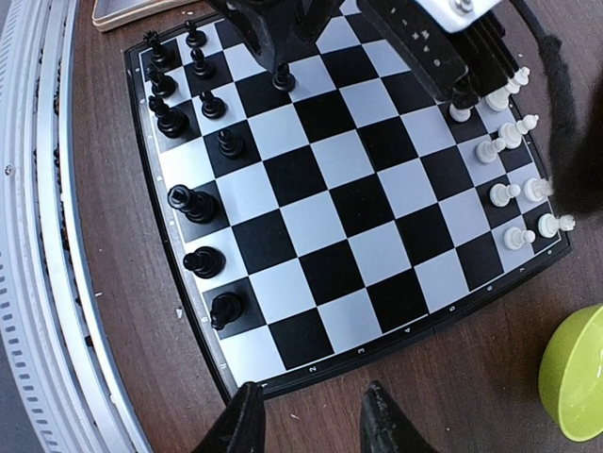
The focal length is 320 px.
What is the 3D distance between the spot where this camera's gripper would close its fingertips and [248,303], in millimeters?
101

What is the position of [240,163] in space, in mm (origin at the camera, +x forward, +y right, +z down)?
(195, -41, -38)

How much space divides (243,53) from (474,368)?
28.5 cm

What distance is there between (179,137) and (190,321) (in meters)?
0.12

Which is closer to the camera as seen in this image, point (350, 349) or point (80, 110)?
point (350, 349)

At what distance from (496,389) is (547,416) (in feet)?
0.26

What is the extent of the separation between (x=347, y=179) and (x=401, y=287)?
0.243 feet

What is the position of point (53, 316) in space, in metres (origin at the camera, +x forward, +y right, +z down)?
(0.197, -0.207, 0.075)

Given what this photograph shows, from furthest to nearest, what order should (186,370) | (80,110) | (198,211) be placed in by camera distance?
(80,110)
(186,370)
(198,211)

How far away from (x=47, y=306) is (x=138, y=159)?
14.6 centimetres

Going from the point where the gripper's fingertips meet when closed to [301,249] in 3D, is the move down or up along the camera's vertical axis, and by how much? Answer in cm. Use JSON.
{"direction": "up", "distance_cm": 4.0}

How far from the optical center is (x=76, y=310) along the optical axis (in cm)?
20.1

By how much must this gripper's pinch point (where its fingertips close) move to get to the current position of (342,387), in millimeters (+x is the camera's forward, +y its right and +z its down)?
(104, 23, 55)

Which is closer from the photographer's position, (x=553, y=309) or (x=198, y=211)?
(x=198, y=211)

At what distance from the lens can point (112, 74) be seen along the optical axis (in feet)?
0.72

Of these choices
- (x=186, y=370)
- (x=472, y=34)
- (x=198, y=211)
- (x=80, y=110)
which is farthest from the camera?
(x=80, y=110)

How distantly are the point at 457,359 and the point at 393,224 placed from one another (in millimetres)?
112

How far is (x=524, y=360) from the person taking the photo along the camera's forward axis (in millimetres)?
199

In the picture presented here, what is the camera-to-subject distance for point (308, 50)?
0.675ft

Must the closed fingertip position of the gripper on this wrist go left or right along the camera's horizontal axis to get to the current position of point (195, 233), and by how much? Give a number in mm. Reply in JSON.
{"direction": "left", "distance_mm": 70}

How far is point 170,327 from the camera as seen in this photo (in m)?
0.20

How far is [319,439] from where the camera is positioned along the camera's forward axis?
0.628ft

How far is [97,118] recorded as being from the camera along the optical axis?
21.6cm

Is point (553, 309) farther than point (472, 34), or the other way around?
point (553, 309)

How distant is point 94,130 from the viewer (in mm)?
215

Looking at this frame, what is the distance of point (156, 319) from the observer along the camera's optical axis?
199 mm

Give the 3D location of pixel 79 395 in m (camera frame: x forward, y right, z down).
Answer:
(0.190, -0.186, 0.140)
